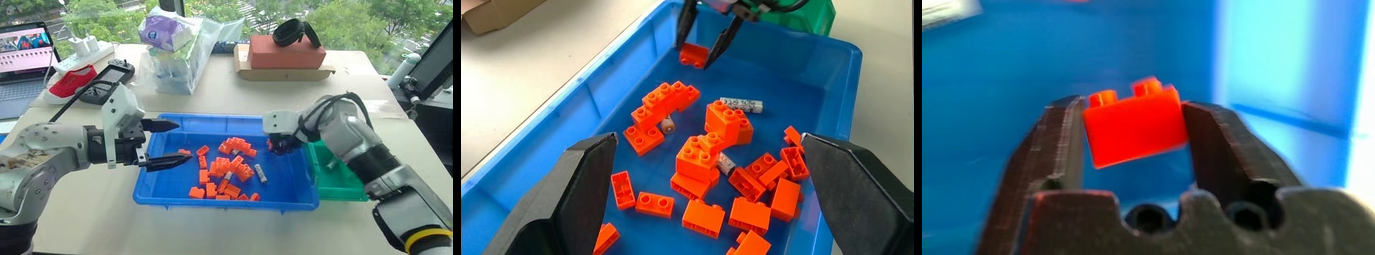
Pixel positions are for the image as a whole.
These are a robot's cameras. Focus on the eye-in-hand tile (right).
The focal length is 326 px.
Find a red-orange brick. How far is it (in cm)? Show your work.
Location: (1135, 128)
Edge pixels: (1086, 132), (1182, 109)
Apparent size = √((1182 - 1086)² + (132 - 109)²) = 99 px
Real size ≈ 3.3 cm
Depth = focal length · real size / apparent size = 326 · 3.3 / 99 = 10.9 cm
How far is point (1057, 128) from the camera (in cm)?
8.3
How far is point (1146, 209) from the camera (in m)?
0.063
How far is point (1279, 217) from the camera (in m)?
0.060
